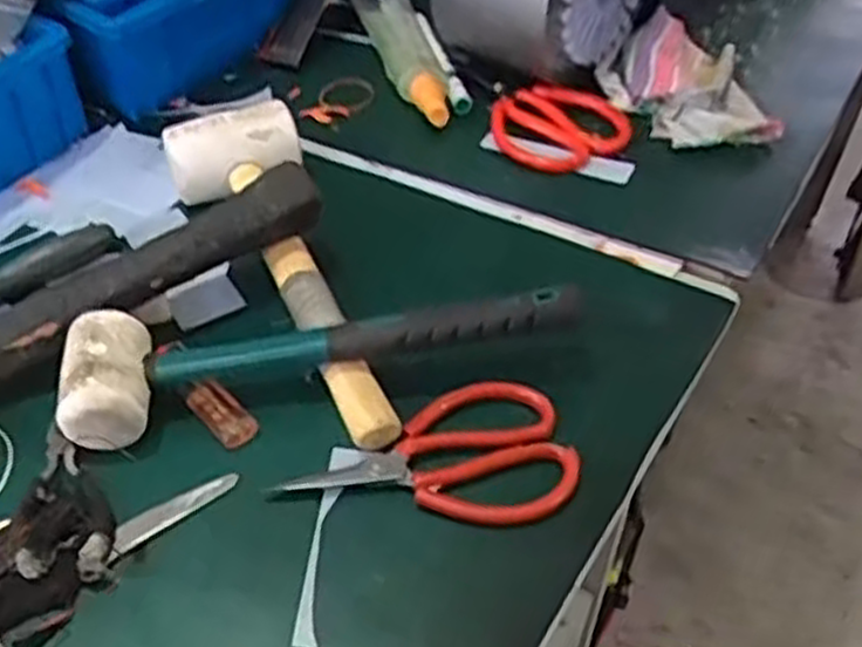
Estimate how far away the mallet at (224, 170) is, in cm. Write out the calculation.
Edge pixels: (237, 106), (360, 447)
Physical size ≈ 22.3 cm
Apparent size = √((360 − 237)² + (447 − 106)²) = 363 px
Focal length ≈ 910 px
Distance = focal length × physical size / apparent size = 910 × 22.3 / 363 = 55.9 cm
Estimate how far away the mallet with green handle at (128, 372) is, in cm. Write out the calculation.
Edge pixels: (65, 338), (580, 311)
Physical size ≈ 28.9 cm
Apparent size = √((580 − 65)² + (338 − 311)²) = 516 px
Distance = focal length × physical size / apparent size = 910 × 28.9 / 516 = 51.0 cm
